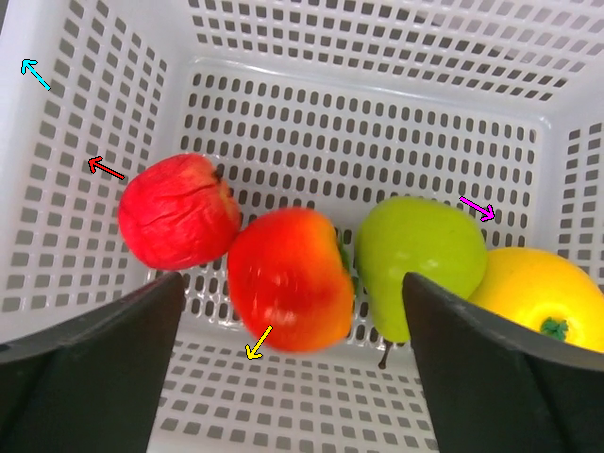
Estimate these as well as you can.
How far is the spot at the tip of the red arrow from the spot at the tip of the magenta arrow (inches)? 10.3 inches
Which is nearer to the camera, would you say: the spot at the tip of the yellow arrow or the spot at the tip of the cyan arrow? the spot at the tip of the cyan arrow
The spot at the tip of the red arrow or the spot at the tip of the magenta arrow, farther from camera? the spot at the tip of the magenta arrow
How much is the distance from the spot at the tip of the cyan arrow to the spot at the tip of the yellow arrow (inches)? 7.6 inches
